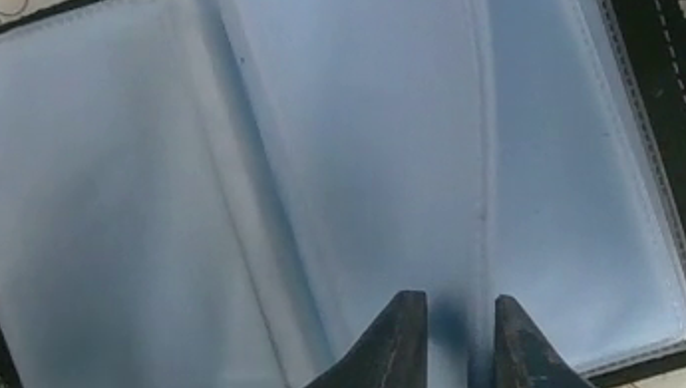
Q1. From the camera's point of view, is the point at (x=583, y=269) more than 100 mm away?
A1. Yes.

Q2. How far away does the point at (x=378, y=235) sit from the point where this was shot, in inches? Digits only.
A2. 6.1

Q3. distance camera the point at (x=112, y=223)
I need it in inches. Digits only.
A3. 7.0

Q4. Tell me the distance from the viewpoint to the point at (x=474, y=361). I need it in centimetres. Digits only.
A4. 14.9

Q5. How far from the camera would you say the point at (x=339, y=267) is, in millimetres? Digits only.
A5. 160

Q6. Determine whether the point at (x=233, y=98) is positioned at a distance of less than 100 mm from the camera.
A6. No.

